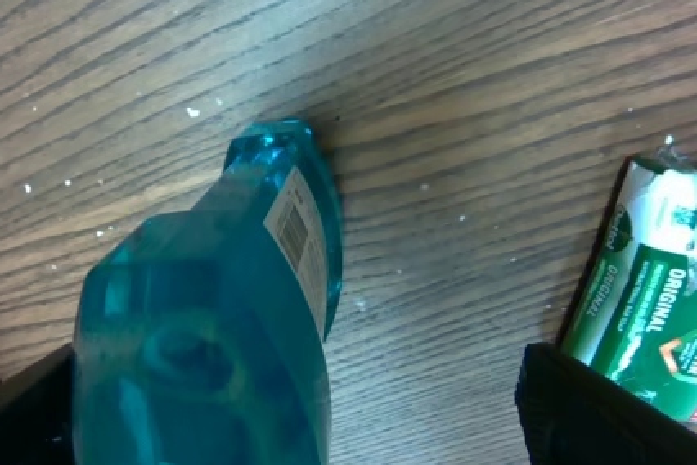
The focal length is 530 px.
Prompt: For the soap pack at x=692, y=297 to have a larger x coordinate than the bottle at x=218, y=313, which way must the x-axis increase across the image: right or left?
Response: Right

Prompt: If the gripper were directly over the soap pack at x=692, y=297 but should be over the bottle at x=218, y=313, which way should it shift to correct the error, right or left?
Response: Left

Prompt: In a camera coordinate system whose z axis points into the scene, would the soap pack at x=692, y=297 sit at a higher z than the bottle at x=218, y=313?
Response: Yes

